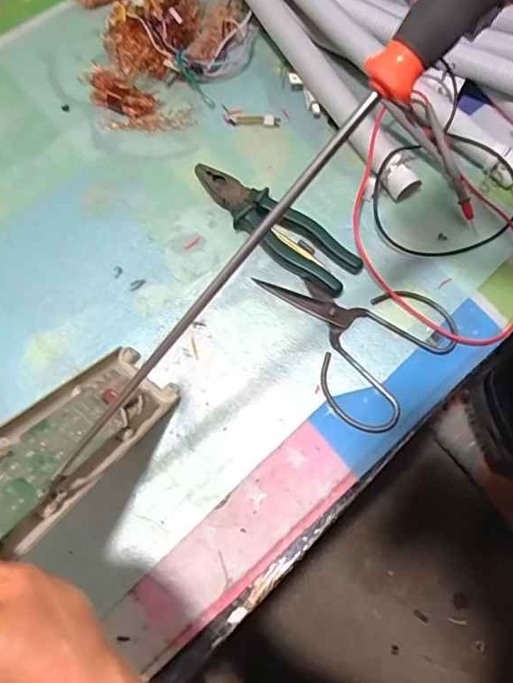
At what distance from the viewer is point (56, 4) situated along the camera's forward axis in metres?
0.62

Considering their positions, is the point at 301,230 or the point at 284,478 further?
the point at 301,230

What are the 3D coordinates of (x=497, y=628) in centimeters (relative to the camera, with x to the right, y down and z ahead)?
(31.6, 37.5, 69.4)

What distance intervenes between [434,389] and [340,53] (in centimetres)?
39.2

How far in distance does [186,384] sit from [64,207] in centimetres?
23.5

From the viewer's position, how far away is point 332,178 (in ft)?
1.82

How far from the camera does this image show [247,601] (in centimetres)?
45.9

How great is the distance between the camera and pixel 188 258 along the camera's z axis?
53.9 centimetres

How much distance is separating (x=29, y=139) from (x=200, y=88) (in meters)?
0.20

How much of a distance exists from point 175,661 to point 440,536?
17.10 inches

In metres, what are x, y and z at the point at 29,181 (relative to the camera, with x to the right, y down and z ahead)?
(-0.243, -0.174, 0.572)

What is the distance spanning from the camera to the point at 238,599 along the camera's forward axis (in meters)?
0.46

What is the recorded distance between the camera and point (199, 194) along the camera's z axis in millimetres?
554

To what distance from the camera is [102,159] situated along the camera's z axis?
0.57 metres

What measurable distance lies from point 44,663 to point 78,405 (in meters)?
0.19

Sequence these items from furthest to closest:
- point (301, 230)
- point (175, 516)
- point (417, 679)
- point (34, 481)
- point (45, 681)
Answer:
point (417, 679)
point (301, 230)
point (175, 516)
point (34, 481)
point (45, 681)

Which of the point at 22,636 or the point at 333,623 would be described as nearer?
the point at 22,636

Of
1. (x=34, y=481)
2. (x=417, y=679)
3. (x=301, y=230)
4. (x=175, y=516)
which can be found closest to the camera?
(x=34, y=481)

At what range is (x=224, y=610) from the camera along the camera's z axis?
0.45 metres

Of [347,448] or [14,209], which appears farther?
[14,209]

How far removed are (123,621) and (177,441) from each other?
0.487ft

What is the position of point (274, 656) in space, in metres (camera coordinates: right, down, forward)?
(0.025, 0.406, 0.707)

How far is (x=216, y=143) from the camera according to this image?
57.3cm
